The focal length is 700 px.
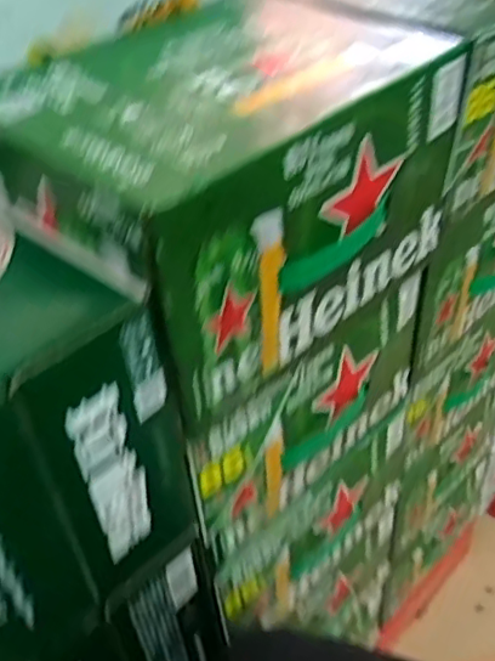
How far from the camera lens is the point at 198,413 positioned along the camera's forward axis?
1.397 feet

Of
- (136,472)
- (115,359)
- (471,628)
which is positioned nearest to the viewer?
(115,359)

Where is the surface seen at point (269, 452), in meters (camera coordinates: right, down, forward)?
(0.017, 0.092, 0.522)

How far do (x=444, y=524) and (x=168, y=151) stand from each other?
880 millimetres

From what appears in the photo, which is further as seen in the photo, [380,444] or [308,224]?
[380,444]

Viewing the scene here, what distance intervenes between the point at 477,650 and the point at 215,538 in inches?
33.46

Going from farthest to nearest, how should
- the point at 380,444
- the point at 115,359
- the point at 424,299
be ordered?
the point at 380,444 → the point at 424,299 → the point at 115,359

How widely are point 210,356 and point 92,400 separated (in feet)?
0.26

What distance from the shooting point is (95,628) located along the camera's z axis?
1.462ft

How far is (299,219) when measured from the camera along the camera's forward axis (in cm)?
40.6

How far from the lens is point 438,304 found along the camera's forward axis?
0.67 meters

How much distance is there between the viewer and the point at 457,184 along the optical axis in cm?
57.0

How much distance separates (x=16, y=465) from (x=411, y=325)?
394 millimetres

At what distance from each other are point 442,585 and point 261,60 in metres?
1.02

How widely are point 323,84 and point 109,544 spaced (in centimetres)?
31.5

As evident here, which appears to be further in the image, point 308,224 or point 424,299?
point 424,299

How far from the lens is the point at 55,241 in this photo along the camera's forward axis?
407mm

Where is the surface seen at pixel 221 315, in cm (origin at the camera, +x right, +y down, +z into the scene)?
(-1.5, -0.8, 39.6)

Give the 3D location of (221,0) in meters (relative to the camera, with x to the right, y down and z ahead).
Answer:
(-0.020, -0.255, 0.548)

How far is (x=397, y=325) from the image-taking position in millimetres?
596

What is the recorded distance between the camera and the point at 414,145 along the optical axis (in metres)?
0.47

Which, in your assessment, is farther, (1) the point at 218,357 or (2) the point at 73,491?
(1) the point at 218,357

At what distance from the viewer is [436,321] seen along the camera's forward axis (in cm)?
69.0
